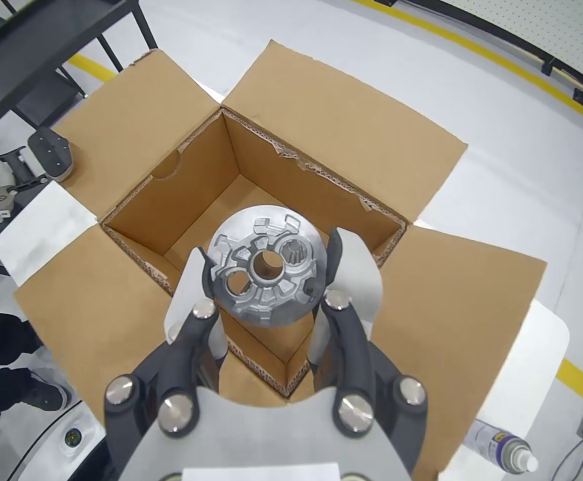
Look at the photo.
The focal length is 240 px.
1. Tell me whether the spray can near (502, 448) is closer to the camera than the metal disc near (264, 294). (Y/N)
N
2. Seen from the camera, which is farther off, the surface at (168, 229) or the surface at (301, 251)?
the surface at (168, 229)
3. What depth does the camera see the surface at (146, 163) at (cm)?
about 29.9 centimeters
